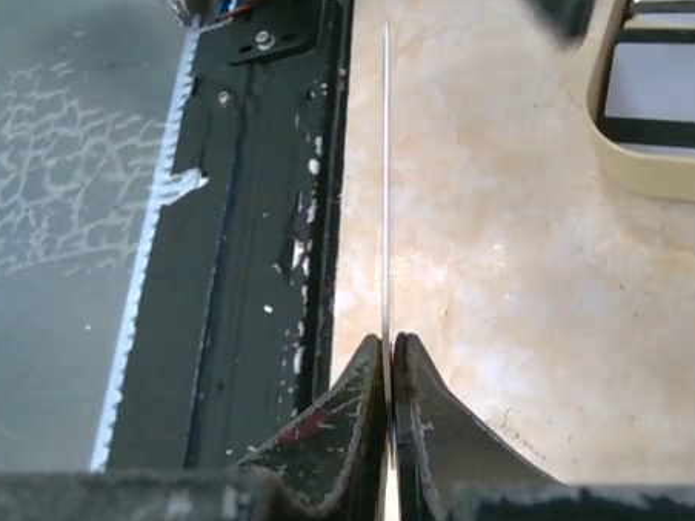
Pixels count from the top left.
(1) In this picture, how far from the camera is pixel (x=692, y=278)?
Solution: Maybe 0.288m.
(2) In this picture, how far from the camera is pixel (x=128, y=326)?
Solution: Maybe 0.420m.
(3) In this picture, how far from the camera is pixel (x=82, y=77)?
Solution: Maybe 0.566m.
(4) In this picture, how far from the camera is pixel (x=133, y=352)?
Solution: Maybe 0.409m.
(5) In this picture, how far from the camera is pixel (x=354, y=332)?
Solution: Maybe 0.356m.
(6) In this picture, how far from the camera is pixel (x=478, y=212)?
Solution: Maybe 0.353m.
